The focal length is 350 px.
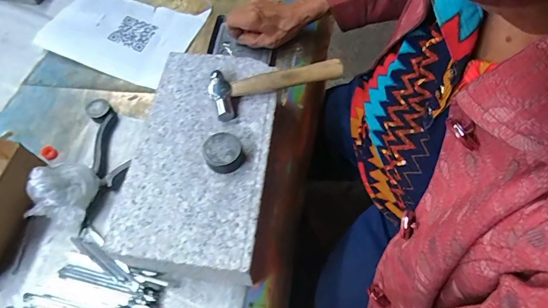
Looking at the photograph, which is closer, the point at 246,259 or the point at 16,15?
the point at 246,259

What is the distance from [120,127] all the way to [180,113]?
0.132m

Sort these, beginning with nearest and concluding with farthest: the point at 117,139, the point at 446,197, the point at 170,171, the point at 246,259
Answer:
the point at 446,197
the point at 246,259
the point at 170,171
the point at 117,139

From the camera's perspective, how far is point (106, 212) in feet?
1.355

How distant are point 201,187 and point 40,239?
217 millimetres

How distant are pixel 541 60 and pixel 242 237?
25.6cm

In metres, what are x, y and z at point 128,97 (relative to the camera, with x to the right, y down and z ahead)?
(-0.207, -0.080, 0.491)

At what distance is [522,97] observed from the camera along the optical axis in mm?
151

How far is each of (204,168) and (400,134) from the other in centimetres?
20.4

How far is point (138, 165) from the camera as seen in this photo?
35.7 centimetres

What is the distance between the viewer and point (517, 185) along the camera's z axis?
0.578 ft

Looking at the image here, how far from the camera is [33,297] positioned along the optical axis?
1.143ft

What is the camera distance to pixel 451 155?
0.251 metres

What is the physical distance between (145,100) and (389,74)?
0.329 metres

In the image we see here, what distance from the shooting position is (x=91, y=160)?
45.2 cm

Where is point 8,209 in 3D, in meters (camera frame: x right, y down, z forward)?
(-0.295, 0.062, 0.383)

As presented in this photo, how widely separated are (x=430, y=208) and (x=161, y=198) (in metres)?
0.245

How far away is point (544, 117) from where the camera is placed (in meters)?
0.145

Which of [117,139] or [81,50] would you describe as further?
[81,50]

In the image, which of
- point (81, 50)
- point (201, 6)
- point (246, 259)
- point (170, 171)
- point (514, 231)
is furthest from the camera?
point (201, 6)

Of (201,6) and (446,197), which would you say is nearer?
(446,197)

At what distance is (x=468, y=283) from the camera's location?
0.231 m

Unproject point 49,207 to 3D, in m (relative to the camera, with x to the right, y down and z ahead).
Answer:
(-0.246, 0.058, 0.378)
